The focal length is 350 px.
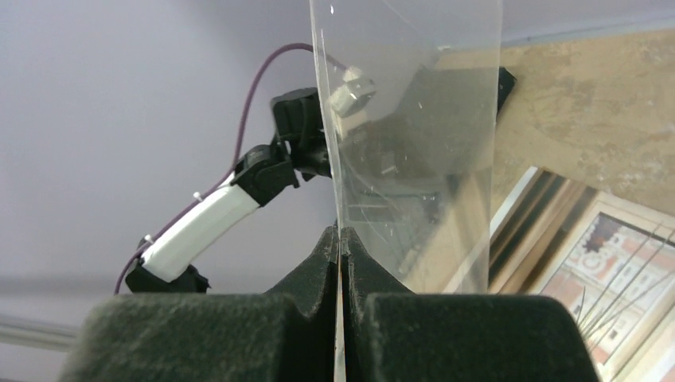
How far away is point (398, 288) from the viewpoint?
0.270 feet

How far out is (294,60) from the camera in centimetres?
79.8

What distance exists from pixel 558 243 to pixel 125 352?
52.9 centimetres

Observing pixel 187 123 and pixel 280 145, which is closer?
pixel 280 145

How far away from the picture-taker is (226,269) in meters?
0.879

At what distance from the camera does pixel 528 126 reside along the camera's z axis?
0.576 metres

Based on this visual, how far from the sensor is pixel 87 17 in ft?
2.090

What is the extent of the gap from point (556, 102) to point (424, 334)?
0.636 meters

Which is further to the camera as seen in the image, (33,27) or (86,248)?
(86,248)

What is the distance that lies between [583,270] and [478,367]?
1.607 feet

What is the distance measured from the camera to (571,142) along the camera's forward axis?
501 mm

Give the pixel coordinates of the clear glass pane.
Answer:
(406, 143)

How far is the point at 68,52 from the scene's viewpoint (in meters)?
0.641

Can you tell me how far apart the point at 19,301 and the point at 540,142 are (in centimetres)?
106.5

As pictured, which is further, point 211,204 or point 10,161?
point 10,161

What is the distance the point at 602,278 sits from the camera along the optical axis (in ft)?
1.321

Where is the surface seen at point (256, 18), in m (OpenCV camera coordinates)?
(-0.189, -0.387, 0.746)

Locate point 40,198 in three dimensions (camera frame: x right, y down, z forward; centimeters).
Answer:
(-61.3, 0.4, 69.1)
